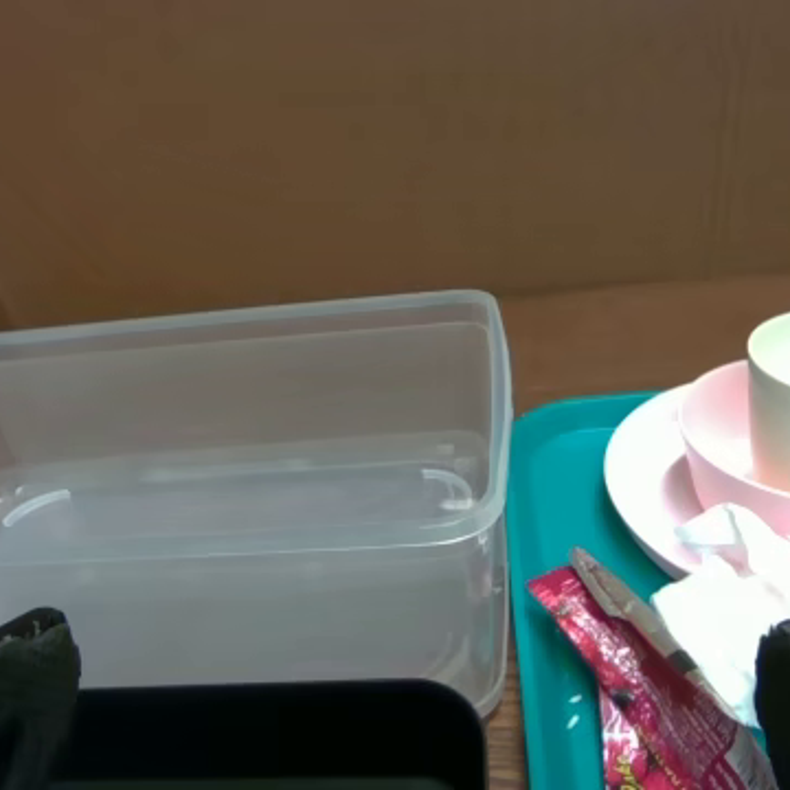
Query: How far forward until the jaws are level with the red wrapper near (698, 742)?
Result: 8.3 cm.
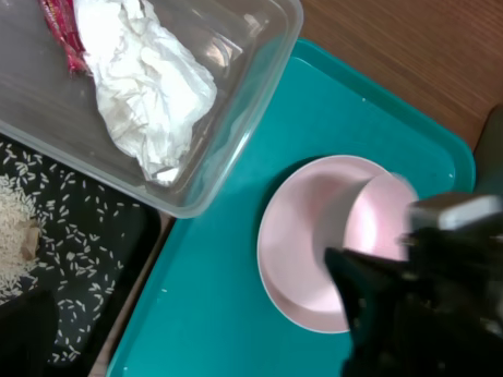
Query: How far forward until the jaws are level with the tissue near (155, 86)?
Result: 23.5 cm.
